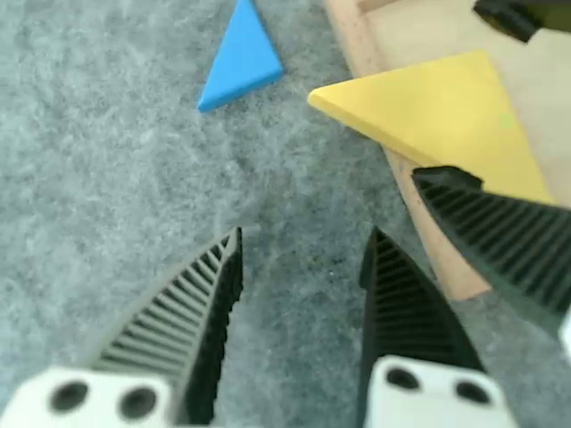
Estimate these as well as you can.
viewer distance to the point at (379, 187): 15.0 cm
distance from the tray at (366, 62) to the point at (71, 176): 11.9 cm
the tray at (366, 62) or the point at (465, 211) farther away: the tray at (366, 62)
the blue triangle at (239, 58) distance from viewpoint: 15.5 cm
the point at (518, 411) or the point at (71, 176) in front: the point at (518, 411)
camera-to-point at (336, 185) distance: 15.1 cm
